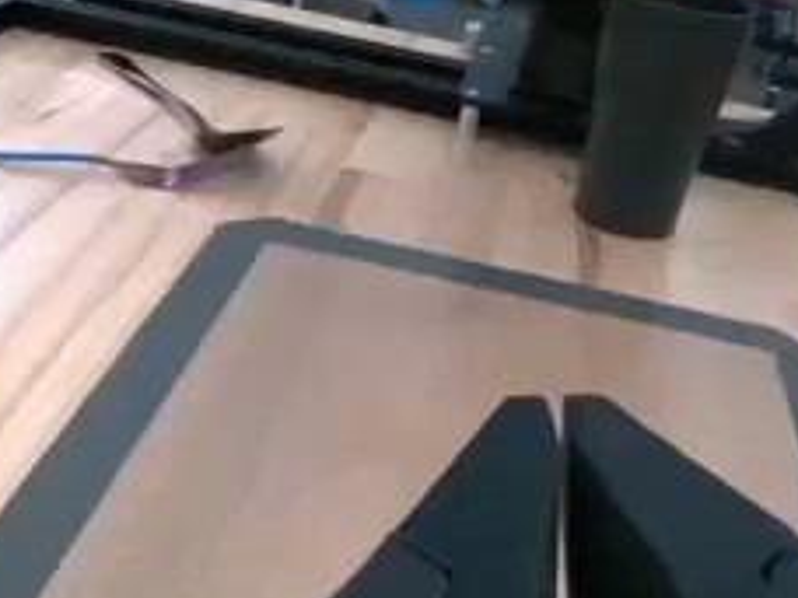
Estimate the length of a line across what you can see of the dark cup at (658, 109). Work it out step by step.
Actual size: about 6.4 cm
Opposite edges: (595, 95), (711, 122)
Apparent size = sqrt((711 - 595)^2 + (122 - 95)^2) = 119 px
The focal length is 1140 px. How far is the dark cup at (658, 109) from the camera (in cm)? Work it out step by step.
Distance from the camera = focal length * actual size / apparent size = 1140 * 6.4 / 119 = 61.3 cm
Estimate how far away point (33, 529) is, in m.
0.343
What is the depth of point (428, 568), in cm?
7.1
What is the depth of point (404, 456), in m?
0.411
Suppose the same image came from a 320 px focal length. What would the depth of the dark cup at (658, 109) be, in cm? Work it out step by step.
Distance from the camera = focal length * actual size / apparent size = 320 * 6.4 / 119 = 17.2 cm
